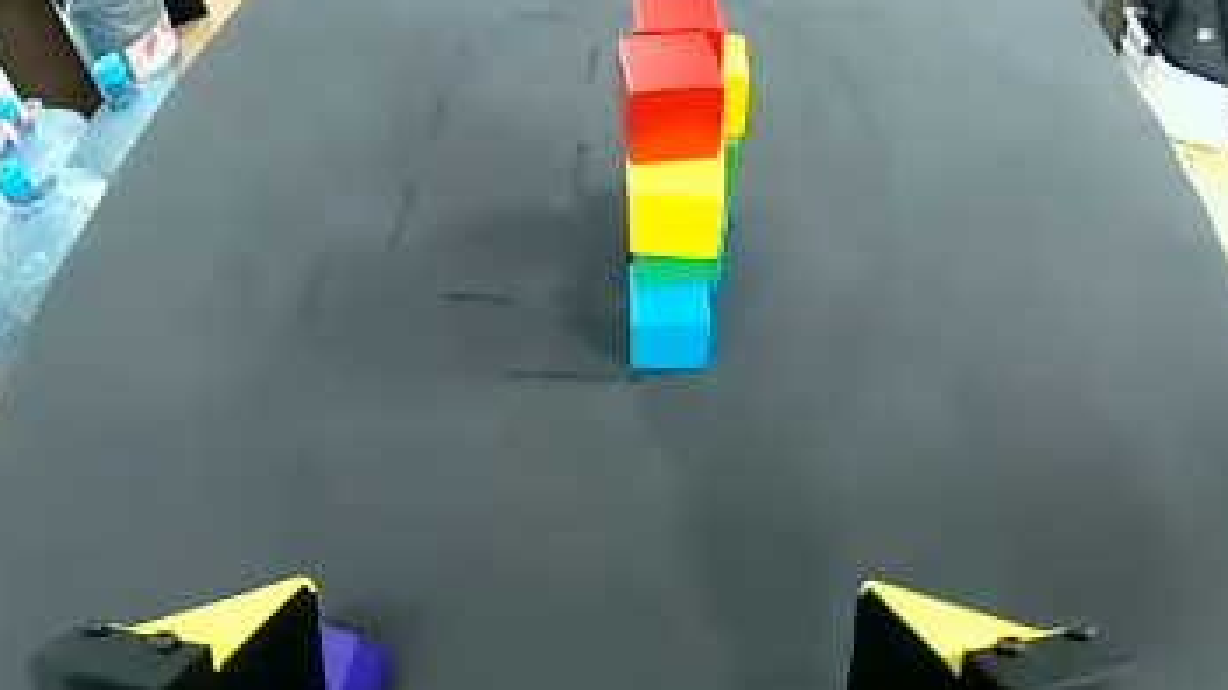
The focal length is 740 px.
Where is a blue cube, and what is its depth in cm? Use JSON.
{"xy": [669, 309], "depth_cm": 27.2}
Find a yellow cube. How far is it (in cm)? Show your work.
Position in the image: (676, 201)
Opposite edges: (627, 206), (722, 206)
Apparent span = 722 − 627 = 95 px
Actual span ≈ 3.0 cm
Depth = focal length × actual span / apparent span = 740 × 3.0 / 95 = 23.4 cm
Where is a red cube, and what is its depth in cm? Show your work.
Position in the image: (669, 71)
Opposite edges: (625, 99), (723, 94)
Apparent span = √((723 − 625)² + (99 − 94)²) = 98 px
Actual span ≈ 3.0 cm
Depth = focal length × actual span / apparent span = 740 × 3.0 / 98 = 22.7 cm
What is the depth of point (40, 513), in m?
0.264
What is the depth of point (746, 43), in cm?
42.1
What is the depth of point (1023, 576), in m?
0.229
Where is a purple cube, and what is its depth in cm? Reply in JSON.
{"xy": [358, 667], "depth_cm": 20.7}
